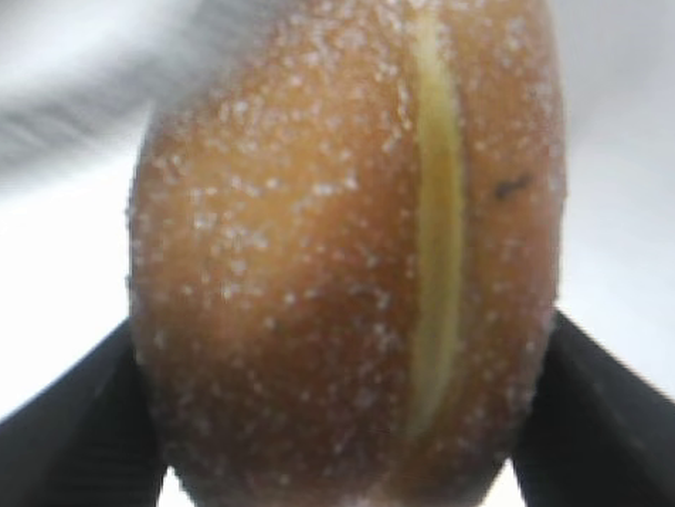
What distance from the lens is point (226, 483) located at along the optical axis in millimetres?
91

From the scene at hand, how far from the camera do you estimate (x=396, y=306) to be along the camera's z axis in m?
0.08

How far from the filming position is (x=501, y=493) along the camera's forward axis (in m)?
0.20

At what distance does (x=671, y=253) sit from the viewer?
18.0cm

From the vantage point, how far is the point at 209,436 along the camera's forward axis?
8.8 cm

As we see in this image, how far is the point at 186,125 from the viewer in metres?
0.08

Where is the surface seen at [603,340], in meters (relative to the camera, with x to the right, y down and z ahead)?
(0.071, 0.023, 0.187)

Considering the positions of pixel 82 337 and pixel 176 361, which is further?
pixel 82 337

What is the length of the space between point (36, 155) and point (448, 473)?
16.1 cm

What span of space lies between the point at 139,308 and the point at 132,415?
16 mm

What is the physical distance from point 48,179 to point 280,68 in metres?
0.15

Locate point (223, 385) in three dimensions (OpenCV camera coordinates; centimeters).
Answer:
(-1.3, 1.5, 8.4)

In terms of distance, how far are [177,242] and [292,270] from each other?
0.01m

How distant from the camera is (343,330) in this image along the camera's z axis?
7.9 cm

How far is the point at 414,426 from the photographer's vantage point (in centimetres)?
8.7

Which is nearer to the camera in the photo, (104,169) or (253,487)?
(253,487)

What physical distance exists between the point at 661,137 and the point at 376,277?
0.13 meters

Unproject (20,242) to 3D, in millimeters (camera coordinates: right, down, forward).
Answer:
(-93, -4, 207)

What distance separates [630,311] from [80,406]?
14.6 cm

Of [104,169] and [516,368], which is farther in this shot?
[104,169]

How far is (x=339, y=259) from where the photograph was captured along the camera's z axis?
0.254 ft
